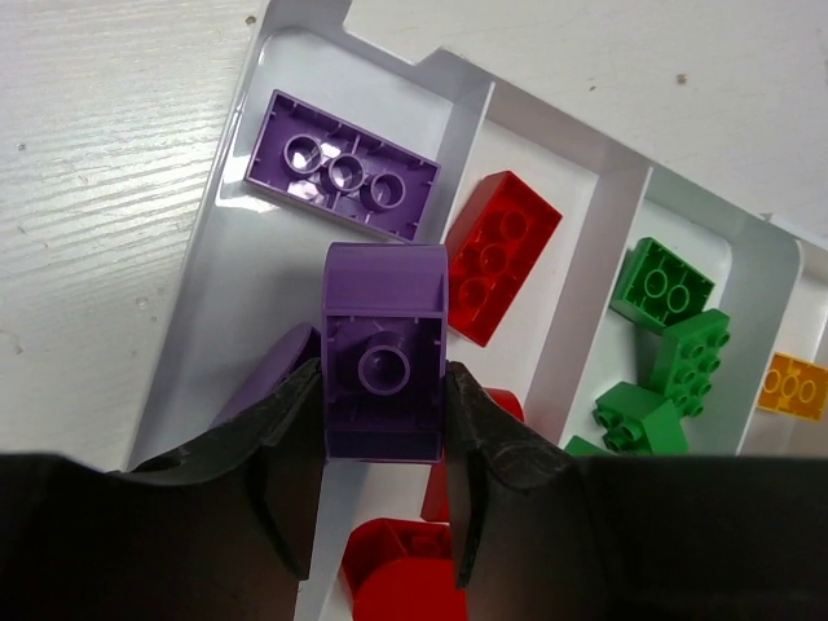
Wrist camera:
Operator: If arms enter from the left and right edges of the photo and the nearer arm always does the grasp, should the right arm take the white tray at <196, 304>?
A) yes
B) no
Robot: B
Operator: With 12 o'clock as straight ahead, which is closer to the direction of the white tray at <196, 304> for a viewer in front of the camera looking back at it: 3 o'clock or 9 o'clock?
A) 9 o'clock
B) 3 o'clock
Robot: B
